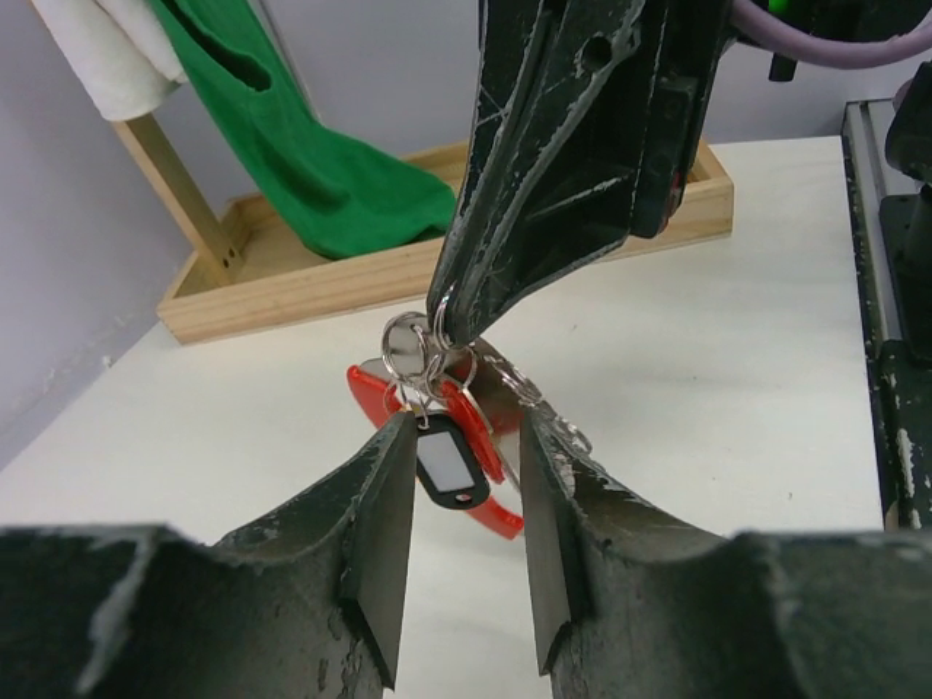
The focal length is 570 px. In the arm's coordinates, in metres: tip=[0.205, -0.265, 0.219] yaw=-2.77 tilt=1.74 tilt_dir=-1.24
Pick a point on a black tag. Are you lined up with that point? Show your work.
Black tag: pixel (452, 476)
Spot straight below the gripper: (583, 692)
Gap right in the image ~ -0.012 m
Gap up in the image ~ 0.005 m
Image right, in the arm's axes = (cos(yaw), sin(yaw)) = (cos(-2.77), sin(-2.77)) = (-0.932, -0.363)
Image up, in the arm's axes = (-sin(yaw), cos(yaw)) = (0.363, -0.932)
Move = gap right * image right + gap up * image up = -0.012 * (-0.932, -0.363) + 0.005 * (0.363, -0.932) = (0.013, 0.000) m
New position = tip + move = (0.205, -0.265) + (0.013, 0.000) = (0.218, -0.265) m
Length of the move = sqrt(0.013**2 + 0.000**2) = 0.013 m
Lined up (within 0.02 m)? 0.013 < 0.02, so yes
